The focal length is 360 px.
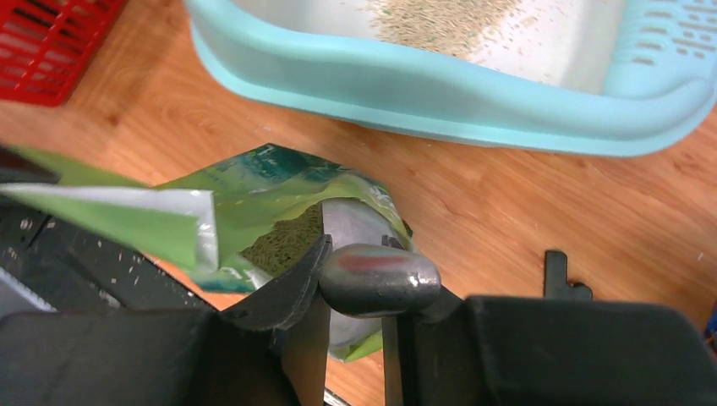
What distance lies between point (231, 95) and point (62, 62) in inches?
7.70

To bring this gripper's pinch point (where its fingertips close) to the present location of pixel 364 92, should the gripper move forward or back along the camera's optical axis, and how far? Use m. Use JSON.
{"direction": "forward", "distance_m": 0.144}

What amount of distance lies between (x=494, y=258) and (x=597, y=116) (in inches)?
7.12

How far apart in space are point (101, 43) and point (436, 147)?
0.43 m

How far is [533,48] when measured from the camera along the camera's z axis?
0.40 metres

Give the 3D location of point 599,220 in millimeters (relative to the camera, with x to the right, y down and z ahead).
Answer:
(266, 21, 390)

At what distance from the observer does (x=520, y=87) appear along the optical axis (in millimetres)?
267

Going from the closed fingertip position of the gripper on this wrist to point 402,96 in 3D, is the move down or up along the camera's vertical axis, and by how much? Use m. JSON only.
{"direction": "up", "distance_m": 0.101}

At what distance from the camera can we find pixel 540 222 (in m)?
0.40

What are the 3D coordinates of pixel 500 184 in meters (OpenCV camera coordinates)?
(0.161, -0.018, 0.401)

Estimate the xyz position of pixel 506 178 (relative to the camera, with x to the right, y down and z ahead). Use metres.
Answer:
(0.167, -0.024, 0.400)

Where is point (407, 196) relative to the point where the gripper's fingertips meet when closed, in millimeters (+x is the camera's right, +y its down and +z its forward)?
(65, -23, 262)

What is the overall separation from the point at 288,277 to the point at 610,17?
46.7cm

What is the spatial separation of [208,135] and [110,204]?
1.067 ft

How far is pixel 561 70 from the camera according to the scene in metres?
0.39

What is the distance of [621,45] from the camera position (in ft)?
1.01

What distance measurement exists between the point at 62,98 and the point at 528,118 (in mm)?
526

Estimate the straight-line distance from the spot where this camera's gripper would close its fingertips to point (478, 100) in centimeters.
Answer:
18.5

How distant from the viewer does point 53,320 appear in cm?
3.4

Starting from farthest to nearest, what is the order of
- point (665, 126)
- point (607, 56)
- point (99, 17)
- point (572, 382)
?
1. point (99, 17)
2. point (607, 56)
3. point (665, 126)
4. point (572, 382)

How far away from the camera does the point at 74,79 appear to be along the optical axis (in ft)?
1.45

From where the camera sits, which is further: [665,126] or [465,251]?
[465,251]

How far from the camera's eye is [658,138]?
0.971 feet

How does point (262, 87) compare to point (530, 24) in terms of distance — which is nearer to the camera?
point (262, 87)

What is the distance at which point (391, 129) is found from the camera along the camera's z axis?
323mm

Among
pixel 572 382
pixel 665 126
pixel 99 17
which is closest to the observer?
pixel 572 382

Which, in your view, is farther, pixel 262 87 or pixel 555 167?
pixel 555 167
